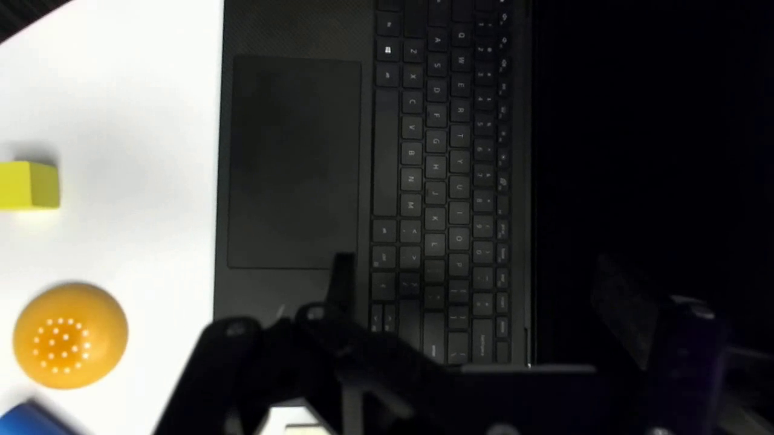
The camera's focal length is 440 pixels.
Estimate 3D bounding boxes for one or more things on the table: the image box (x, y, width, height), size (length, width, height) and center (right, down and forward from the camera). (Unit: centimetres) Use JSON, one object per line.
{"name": "orange dome object", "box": [13, 284, 115, 105], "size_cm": [6.6, 6.3, 1.9], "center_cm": [-20.9, 7.9, 29.8]}

